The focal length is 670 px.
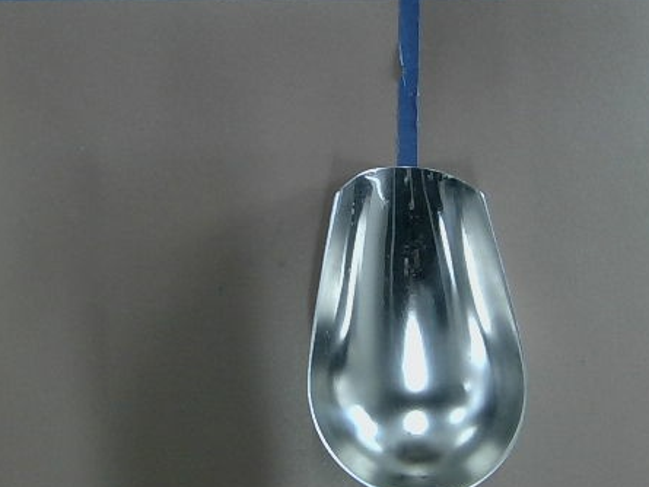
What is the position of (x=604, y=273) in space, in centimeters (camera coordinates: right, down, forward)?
(13.8, 1.4, 34.1)

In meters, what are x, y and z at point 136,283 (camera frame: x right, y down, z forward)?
(-0.096, 0.020, 0.341)

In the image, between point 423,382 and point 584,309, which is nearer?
point 423,382

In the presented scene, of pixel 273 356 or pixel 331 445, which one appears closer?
pixel 331 445

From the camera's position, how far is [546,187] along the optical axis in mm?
336

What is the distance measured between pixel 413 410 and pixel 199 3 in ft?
0.73

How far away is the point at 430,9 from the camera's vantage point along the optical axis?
0.33m

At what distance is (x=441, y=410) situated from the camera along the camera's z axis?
319 millimetres

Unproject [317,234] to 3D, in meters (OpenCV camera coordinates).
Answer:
(-0.004, -0.005, 0.339)

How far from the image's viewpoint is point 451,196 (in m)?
0.33

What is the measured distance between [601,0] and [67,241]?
290mm

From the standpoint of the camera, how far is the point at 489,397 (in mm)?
319

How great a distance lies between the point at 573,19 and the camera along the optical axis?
327mm

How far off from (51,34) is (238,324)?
0.570 ft

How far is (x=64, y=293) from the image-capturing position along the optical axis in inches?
13.46

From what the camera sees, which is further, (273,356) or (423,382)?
(273,356)

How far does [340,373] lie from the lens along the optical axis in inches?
12.77

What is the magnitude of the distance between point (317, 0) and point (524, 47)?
4.10 inches

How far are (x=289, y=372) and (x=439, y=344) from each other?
7.8 centimetres

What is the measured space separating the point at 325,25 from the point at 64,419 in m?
0.24

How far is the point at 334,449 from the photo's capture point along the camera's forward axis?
322 millimetres
